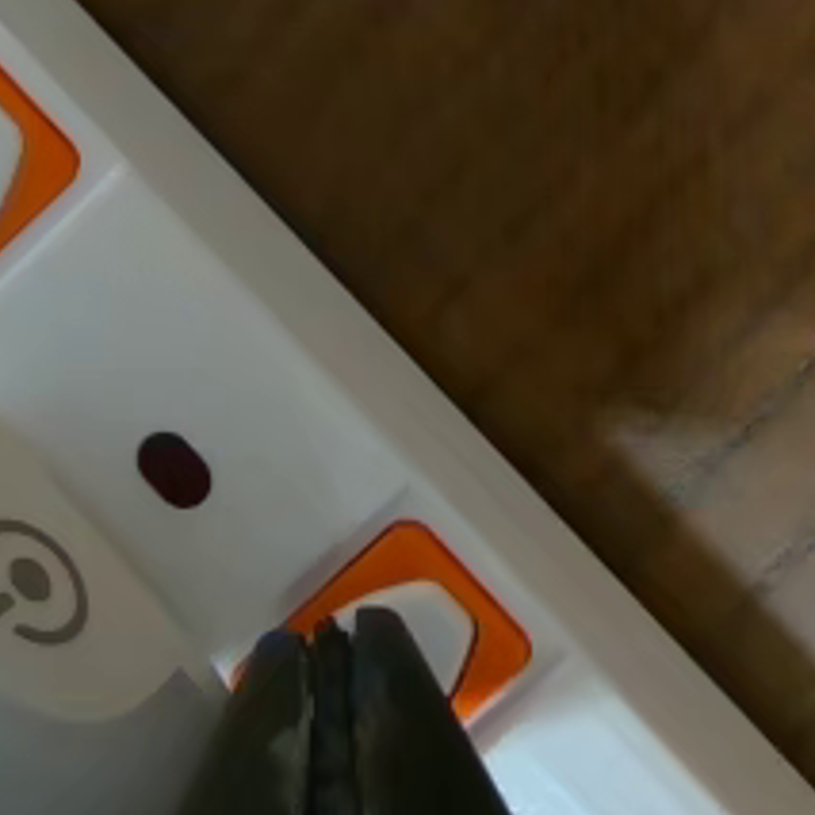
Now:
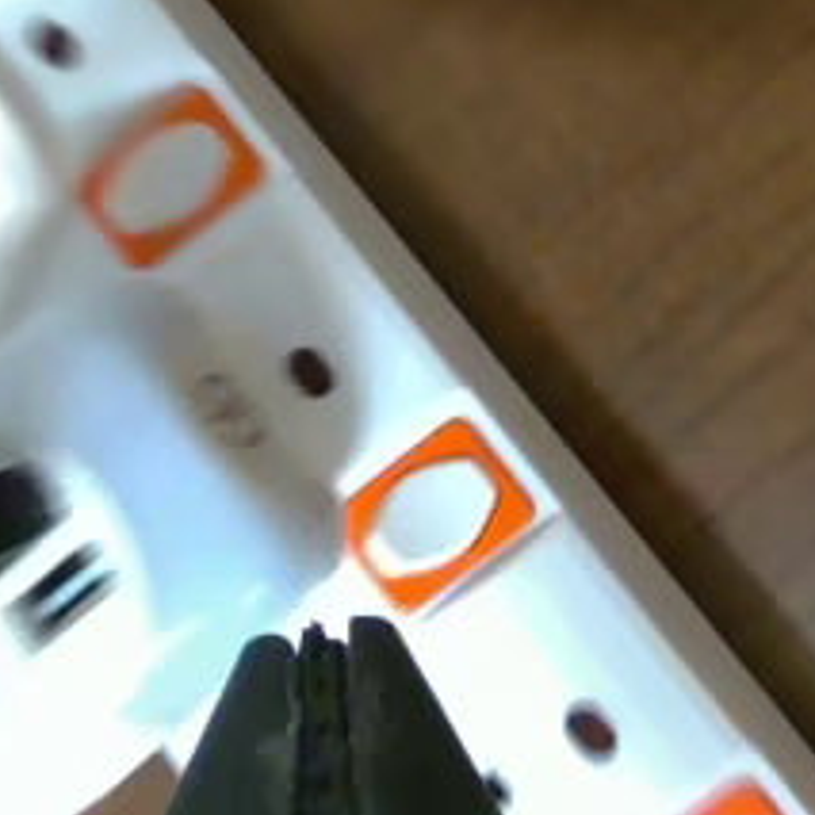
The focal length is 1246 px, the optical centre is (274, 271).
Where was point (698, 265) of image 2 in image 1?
[697, 240]
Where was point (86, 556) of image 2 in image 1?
out of view
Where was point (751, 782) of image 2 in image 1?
out of view
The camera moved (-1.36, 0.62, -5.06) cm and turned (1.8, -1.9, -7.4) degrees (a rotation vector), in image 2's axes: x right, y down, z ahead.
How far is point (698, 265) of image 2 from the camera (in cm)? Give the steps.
Same point in image 1: (697, 240)
Lens distortion: small
With the camera's turn undone = (697, 240) rotated by (-1.8, 1.9, 7.4) degrees = (742, 337)
Disparity in y = 337 − 265 = 72 px
Pixels from centre = 337 − 271 = 66 px
Depth = (focal length × move down − pixels from centre × move ahead) / disparity = (1246 × 0.62 − 66 × (-5.06)) / 72 = (772.52 − (-333.96)) / 72 = 1106.48 / 72 = 15.4 cm
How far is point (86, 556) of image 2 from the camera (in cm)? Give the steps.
Same point in image 1: out of view, so can't triangulate
Estimated depth ≈ 12.6 cm
